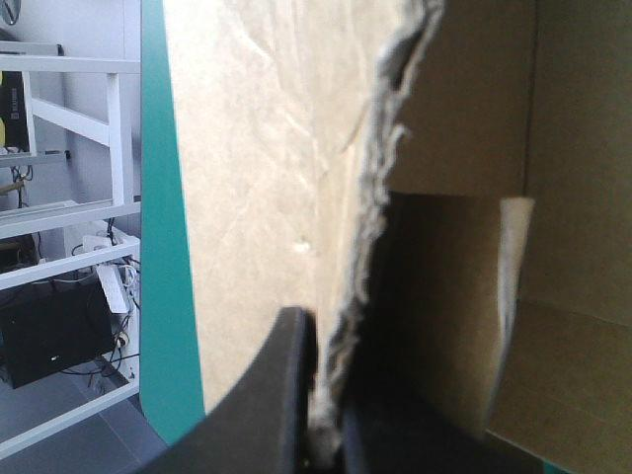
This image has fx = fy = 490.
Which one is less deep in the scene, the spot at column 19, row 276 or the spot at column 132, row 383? the spot at column 19, row 276
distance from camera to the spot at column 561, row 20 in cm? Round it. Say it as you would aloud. twenty-one centimetres
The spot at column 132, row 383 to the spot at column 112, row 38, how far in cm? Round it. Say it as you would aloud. one hundred eighty-eight centimetres
